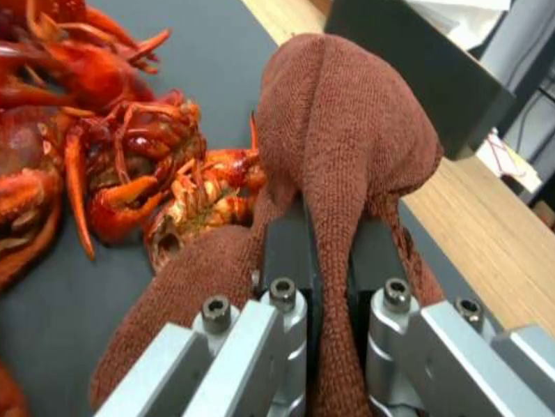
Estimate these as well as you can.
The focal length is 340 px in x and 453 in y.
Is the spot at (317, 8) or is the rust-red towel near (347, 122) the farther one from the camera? Between the spot at (317, 8) and the rust-red towel near (347, 122), the one lying at greater depth is the spot at (317, 8).
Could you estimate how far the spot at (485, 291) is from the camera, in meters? From the viewpoint of this photo, the spot at (485, 291) is 0.24 m away.
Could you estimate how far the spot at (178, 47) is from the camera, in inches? From the viewpoint of this photo, the spot at (178, 47) is 10 in away.
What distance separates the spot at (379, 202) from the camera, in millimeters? From the lens, the spot at (379, 202) is about 127 mm away.
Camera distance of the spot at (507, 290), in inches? The distance between the lens and the spot at (507, 290) is 10 in.
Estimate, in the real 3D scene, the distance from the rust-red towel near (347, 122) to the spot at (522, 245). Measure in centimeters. The actual distance between the rust-red towel near (347, 122) and the spot at (522, 245) is close to 31 cm.
